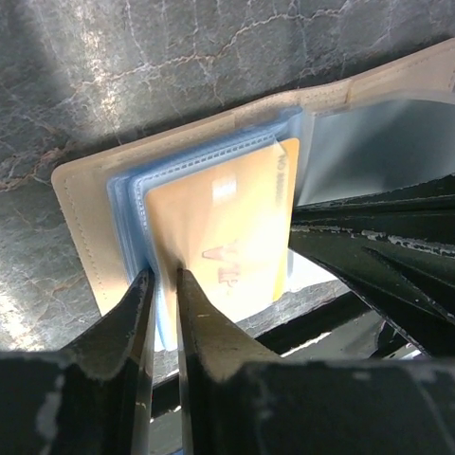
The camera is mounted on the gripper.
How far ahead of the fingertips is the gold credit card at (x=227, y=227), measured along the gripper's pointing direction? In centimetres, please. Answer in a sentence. The forward offset of the gold credit card at (x=227, y=227) from the gripper's fingertips along the gripper's axis is 1.3cm.
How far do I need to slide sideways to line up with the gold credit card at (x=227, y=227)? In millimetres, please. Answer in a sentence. For the fingers to line up with the gold credit card at (x=227, y=227), the hand should shift 22mm right.
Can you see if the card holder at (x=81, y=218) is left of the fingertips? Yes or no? Yes
